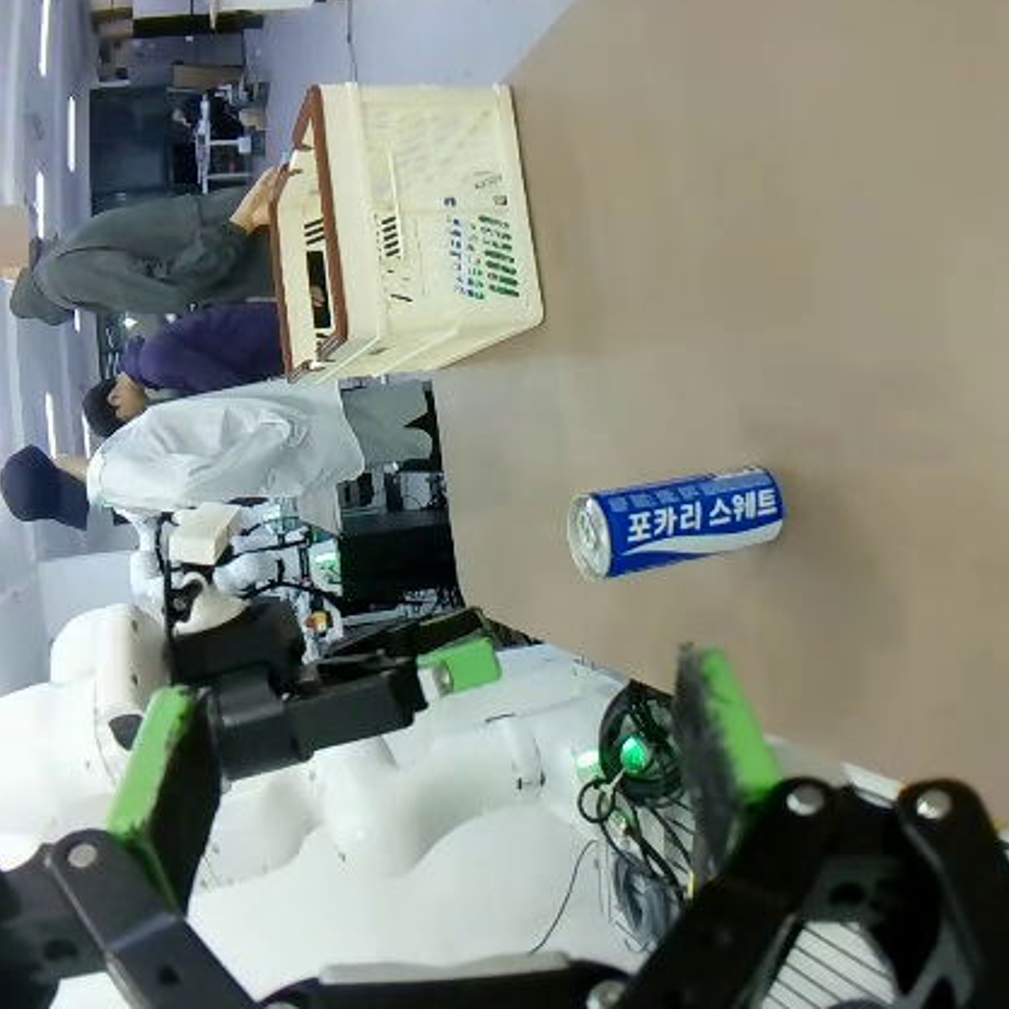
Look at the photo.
A gripper closing on the can needs an opening of about 4.8 centimetres.
Looking through the camera, the can is about 50.2 centimetres away.
Straight-line distance, the can at x=677, y=522 to the basket at x=404, y=223: 42.1 centimetres.
